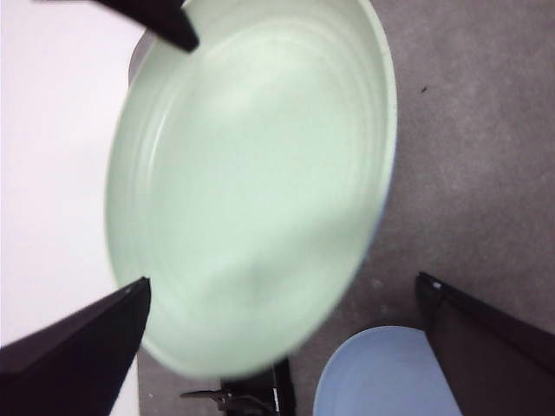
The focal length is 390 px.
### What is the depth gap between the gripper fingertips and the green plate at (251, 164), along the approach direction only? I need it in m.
0.124 m

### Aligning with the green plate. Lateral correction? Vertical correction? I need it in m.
0.020 m to the left, 0.012 m up

